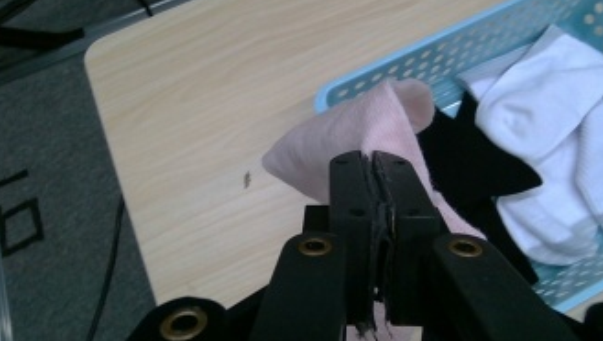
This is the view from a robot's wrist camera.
<question>Give me the depth of point (77, 184). Use a full sentence.</question>
<answer>The z-distance from the camera to point (77, 184) is 111.5 centimeters.</answer>
<question>What distance is point (495, 61) from the camera at? Use a full sentence.</question>
<answer>The distance between the lens and point (495, 61) is 36.6 centimeters.</answer>
<question>distance point (195, 129) and point (495, 61)
Use a full sentence.</question>
<answer>The distance from point (195, 129) to point (495, 61) is 29.8 centimeters.</answer>
<question>Please tell me the depth of point (290, 74) as seen from the camera. Use a full sentence.</question>
<answer>The depth of point (290, 74) is 40.1 centimeters.</answer>
<question>Point (211, 226) — depth? Use a full sentence.</question>
<answer>The camera depth at point (211, 226) is 36.5 centimeters.</answer>
<question>need distance point (77, 184) to point (211, 226)
Use a full sentence.</question>
<answer>From point (77, 184) to point (211, 226) it is 91.1 centimeters.</answer>
<question>How far into the scene is point (187, 217), counting from the camera? Use a full sentence.</question>
<answer>Measured from the camera, point (187, 217) is 37.0 centimeters away.</answer>
<question>Depth of point (288, 98) from the viewer? Use a full sentence.</question>
<answer>The z-distance from the camera to point (288, 98) is 39.4 centimeters.</answer>
